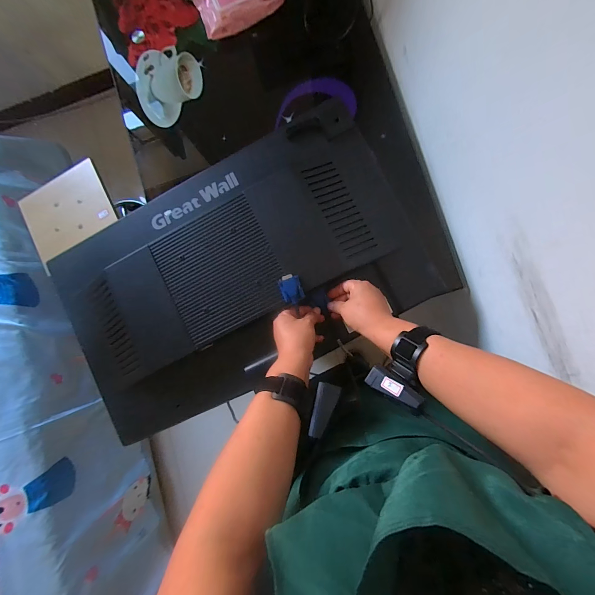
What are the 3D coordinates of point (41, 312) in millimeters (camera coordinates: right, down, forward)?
(-892, 52, 1024)

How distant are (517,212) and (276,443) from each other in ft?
1.300

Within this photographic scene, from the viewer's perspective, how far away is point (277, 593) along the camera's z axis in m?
0.187

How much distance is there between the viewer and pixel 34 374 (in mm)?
897

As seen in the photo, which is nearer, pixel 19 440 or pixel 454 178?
pixel 454 178

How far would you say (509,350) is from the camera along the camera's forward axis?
0.456 meters

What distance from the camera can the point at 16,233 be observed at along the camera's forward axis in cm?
95.4

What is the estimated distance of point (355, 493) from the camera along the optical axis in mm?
258

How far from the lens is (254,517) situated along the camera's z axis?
265mm

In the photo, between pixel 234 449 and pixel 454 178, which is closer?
pixel 234 449

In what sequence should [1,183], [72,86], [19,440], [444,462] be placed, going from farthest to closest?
[72,86] → [1,183] → [19,440] → [444,462]

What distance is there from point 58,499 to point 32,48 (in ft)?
5.331

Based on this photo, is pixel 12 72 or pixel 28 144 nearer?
pixel 28 144

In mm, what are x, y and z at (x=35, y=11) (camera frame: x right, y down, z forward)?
(-977, -1065, 1093)

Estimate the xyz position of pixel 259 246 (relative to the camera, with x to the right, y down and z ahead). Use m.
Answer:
(-0.065, -0.086, 0.495)

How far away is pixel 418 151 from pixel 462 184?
146mm

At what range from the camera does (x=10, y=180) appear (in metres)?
0.962

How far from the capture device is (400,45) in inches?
19.95

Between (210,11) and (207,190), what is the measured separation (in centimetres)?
35.1

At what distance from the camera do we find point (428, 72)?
45.3cm

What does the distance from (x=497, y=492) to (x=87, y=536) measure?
4.060 feet

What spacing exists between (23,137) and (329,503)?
146.5 centimetres

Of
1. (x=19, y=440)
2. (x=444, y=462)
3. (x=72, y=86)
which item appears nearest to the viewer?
(x=444, y=462)
